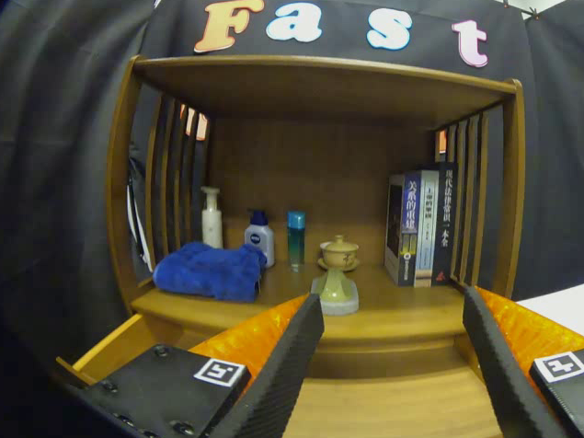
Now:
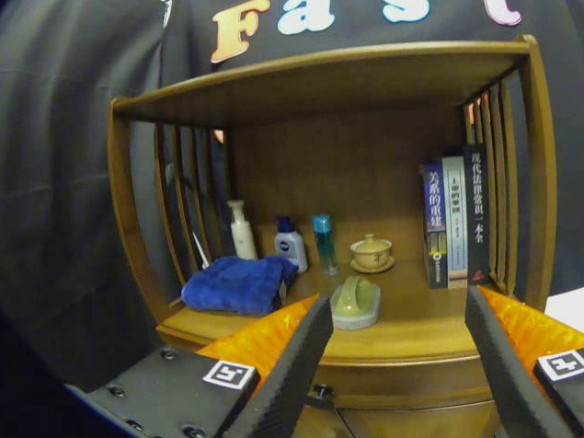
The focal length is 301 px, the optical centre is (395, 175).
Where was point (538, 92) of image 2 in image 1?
[518, 125]
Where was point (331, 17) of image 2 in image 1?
[318, 31]
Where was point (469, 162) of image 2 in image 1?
[443, 176]
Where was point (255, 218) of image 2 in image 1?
[224, 209]
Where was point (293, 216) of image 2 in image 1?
[266, 211]
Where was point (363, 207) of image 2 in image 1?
[333, 210]
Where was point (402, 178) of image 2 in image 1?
[369, 188]
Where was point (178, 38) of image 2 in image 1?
[166, 20]
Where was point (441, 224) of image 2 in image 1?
[414, 227]
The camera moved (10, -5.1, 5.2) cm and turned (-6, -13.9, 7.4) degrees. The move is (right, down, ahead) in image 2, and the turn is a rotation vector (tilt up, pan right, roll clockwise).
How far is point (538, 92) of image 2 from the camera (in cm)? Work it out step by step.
In image 1: (518, 125)
Lens distortion: too large to triangulate
Depth by eye ≈ 27.9 cm
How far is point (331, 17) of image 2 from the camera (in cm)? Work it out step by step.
In image 1: (318, 31)
Lens distortion: too large to triangulate
Depth by eye ≈ 97.1 cm
